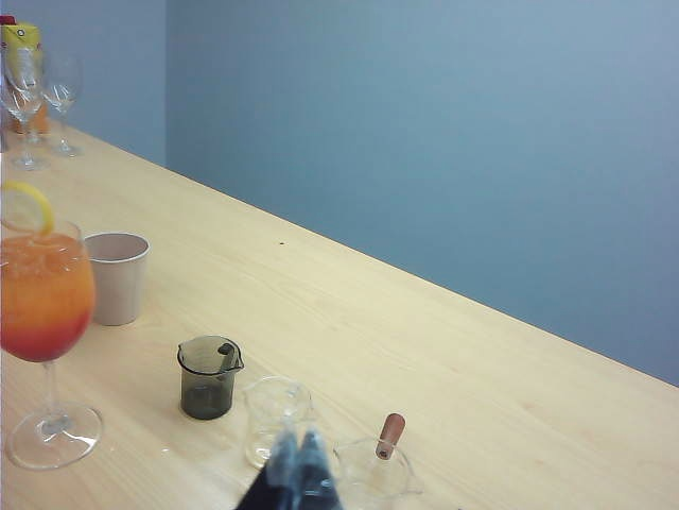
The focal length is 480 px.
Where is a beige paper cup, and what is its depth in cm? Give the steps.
Location: (118, 276)
Opposite edges: (117, 233), (117, 325)
Size in the image = 325 - 233 = 92 px
Real size ~ 11.1 cm
Distance from the camera = focal length * real size / size in the image = 480 * 11.1 / 92 = 57.9 cm
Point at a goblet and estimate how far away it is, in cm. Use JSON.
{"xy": [42, 299], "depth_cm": 33.7}
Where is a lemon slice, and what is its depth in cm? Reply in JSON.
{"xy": [23, 207], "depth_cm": 35.6}
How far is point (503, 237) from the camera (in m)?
1.681
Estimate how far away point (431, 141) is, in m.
1.679
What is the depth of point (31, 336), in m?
0.342
